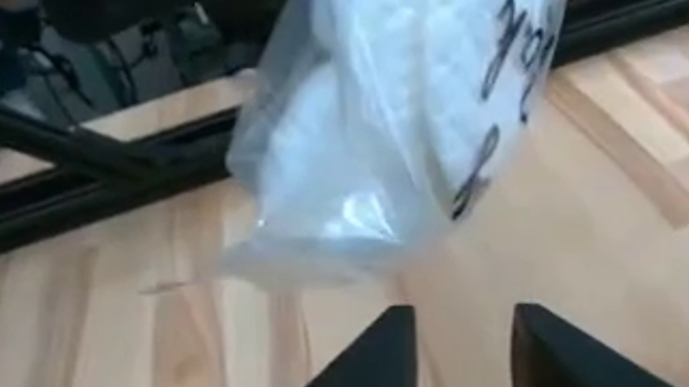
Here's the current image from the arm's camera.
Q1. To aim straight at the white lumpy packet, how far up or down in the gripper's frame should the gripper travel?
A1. Up by 0.042 m

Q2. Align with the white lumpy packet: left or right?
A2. Left

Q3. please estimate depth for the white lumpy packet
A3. Roughly 0.098 m

